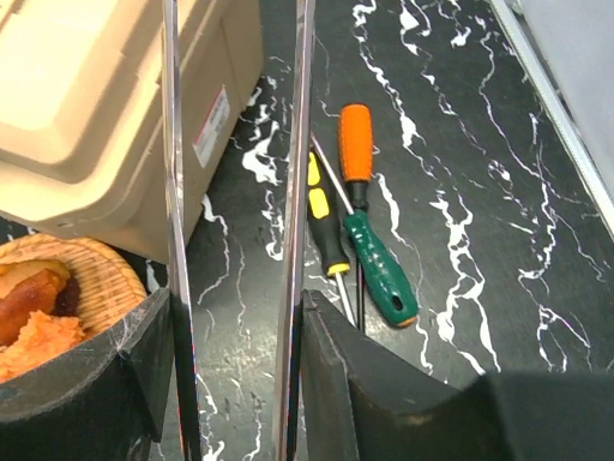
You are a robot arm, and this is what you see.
depth from camera for the surface at (x=234, y=185)
=> 43.0 cm or so.
Quick check: how far is the surface at (x=234, y=185) from the surface at (x=530, y=311)?
=> Around 24.6 cm.
Camera distance of the surface at (x=552, y=81)?
=> 45.5 cm or so.
How far off is the surface at (x=11, y=136) from whoever took this picture?
=> About 20.7 cm from the camera.
I'd like to know the distance between the surface at (x=434, y=196) and the surface at (x=11, y=136).
=> Estimated: 31.0 cm.
camera to the surface at (x=256, y=125) distance pls
=> Roughly 44.7 cm.
Q: distance between the surface at (x=552, y=81) and the surface at (x=256, y=125)?
=> 25.2 cm or so.
